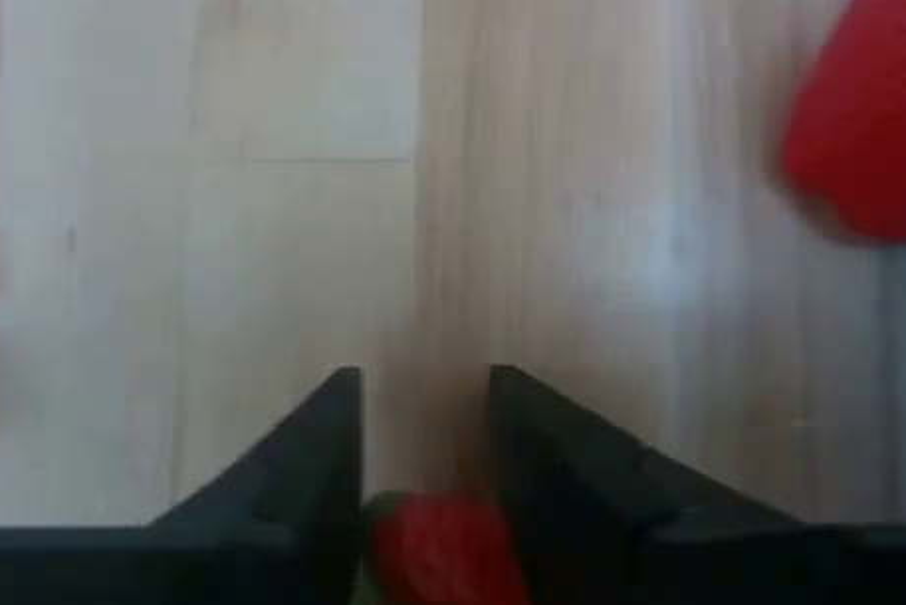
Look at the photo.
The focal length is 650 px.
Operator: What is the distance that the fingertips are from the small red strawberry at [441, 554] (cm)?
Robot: 3.1 cm.
